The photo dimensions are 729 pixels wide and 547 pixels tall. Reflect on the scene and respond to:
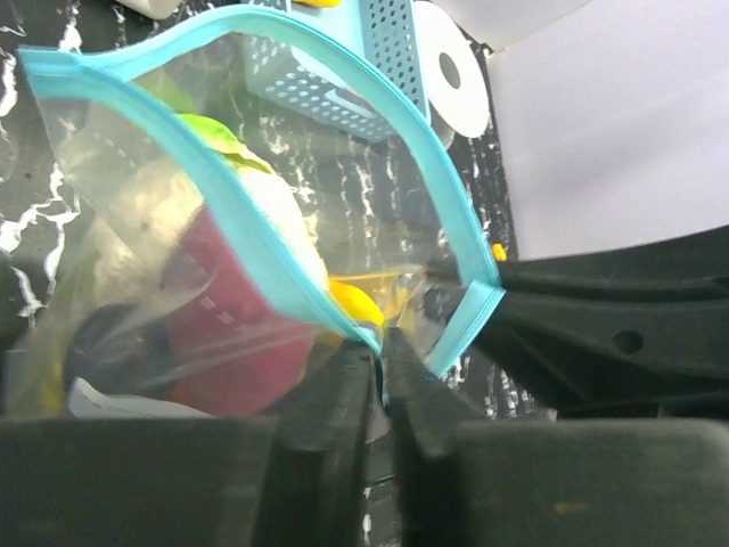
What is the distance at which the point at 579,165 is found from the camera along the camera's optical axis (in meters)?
0.87

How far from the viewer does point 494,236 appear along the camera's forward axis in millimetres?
823

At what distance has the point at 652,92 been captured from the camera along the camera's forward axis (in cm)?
80.1

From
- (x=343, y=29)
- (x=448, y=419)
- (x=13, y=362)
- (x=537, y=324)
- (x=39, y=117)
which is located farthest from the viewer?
(x=343, y=29)

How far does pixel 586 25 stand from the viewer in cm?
89.2

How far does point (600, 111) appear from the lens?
857 millimetres

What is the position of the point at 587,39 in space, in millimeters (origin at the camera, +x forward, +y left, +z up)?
(887, -411, 431)

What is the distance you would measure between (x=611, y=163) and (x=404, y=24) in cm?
45.3

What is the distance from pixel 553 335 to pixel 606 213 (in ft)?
2.51

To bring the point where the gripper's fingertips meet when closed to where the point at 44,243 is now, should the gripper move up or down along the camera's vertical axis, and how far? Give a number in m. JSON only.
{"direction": "up", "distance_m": 0.039}

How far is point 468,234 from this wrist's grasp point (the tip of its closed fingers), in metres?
0.06

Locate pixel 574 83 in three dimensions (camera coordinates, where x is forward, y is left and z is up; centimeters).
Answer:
(89.6, -39.1, 35.2)

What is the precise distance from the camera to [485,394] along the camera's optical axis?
69.2cm

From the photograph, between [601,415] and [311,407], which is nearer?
[311,407]

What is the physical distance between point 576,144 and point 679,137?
0.17 meters

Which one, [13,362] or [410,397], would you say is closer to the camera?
[410,397]

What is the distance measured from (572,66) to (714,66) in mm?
234

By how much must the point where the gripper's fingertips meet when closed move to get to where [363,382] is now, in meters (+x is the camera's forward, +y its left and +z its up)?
(-0.046, 0.004, -0.004)

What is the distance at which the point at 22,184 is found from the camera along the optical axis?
0.33m

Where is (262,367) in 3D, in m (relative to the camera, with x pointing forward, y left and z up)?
(0.155, 0.032, -0.029)

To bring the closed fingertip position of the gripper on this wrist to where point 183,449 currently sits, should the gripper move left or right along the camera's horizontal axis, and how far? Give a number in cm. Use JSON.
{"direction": "left", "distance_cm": 1.6}

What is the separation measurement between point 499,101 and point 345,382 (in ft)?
3.33

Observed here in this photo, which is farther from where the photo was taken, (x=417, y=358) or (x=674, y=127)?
(x=674, y=127)

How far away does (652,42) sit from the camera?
80.9cm

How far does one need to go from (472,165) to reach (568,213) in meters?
0.21

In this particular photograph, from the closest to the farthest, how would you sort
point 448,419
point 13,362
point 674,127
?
point 448,419
point 13,362
point 674,127

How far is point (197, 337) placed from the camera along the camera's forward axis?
0.542ft
